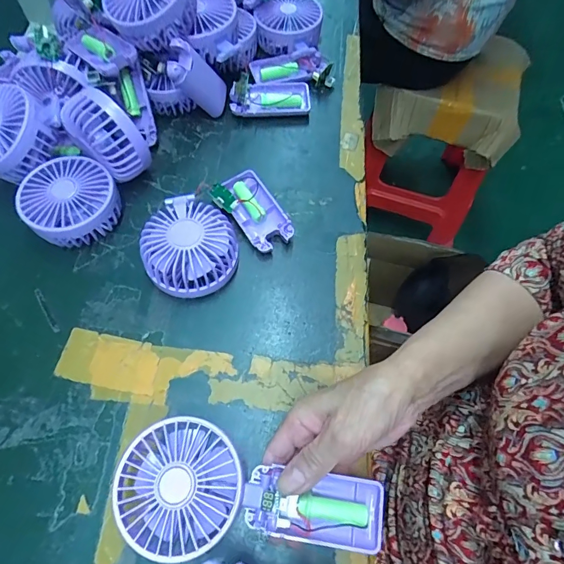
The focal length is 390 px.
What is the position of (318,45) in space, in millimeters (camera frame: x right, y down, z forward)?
(48, -315, 525)

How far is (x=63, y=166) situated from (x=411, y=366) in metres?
0.370

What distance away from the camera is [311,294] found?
379mm

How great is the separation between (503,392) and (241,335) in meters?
0.209

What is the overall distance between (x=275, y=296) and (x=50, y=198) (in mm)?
229

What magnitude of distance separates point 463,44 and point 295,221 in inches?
24.81

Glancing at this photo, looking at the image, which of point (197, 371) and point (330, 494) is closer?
point (330, 494)

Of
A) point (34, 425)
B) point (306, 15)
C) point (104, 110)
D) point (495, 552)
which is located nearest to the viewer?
point (495, 552)

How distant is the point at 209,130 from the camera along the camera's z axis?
1.530ft

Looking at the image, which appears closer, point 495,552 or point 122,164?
point 495,552

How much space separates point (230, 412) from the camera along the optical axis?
329 mm

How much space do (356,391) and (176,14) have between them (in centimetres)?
38.3

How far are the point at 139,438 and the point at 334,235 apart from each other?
0.844 feet

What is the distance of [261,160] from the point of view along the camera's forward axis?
44.8 centimetres

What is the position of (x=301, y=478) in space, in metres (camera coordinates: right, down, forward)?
(0.013, 0.132, 0.267)

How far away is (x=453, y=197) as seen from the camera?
3.691 ft

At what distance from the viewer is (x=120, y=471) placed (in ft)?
0.890

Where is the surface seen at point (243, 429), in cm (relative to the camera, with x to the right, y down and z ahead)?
(-3.1, 12.1, 32.3)

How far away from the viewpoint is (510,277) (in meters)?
0.331

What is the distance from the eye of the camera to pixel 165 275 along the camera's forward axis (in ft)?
1.143

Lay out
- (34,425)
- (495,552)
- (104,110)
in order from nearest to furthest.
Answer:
(495,552), (34,425), (104,110)

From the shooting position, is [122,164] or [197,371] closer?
[197,371]

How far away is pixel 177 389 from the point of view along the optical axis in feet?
1.101
